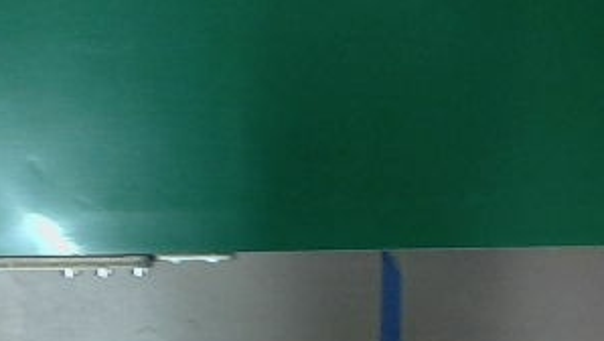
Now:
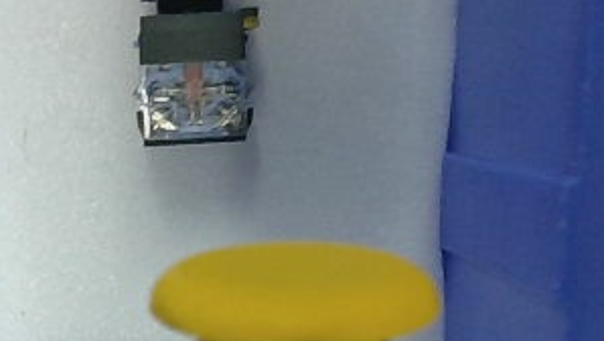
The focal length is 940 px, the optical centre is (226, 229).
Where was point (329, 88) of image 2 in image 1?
out of view
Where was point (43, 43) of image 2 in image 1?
out of view
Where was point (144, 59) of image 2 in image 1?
out of view
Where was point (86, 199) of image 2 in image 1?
out of view
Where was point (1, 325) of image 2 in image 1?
out of view
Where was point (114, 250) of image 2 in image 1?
out of view
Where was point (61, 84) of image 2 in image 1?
out of view
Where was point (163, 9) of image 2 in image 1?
out of view
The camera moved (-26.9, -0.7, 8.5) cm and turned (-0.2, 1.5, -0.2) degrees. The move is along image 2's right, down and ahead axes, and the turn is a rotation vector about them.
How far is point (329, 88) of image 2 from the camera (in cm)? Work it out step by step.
Match in image 1: out of view, so can't triangulate
Depth ≈ 32.1 cm
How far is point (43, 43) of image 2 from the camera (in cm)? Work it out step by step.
Match in image 1: out of view, so can't triangulate
Depth ≈ 31.7 cm
